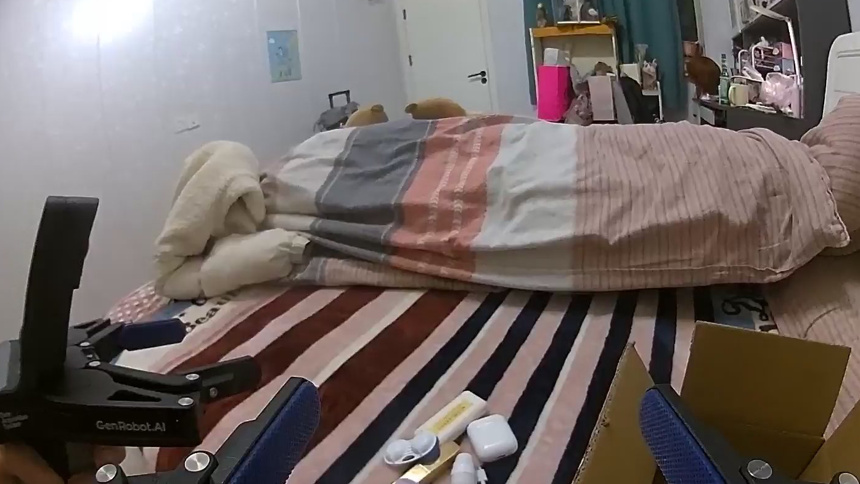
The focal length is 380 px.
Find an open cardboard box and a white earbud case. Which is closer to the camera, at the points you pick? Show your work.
Open cardboard box: at (773, 442), depth ≈ 19.4 cm
White earbud case: at (491, 437), depth ≈ 35.3 cm
Depths: 19.4 < 35.3
Closer: open cardboard box
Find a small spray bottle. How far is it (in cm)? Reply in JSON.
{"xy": [463, 479], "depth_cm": 30.6}
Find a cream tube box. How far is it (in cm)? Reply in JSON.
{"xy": [450, 416], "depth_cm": 38.2}
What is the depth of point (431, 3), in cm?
275.5
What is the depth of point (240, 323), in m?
0.598
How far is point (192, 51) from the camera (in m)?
1.492
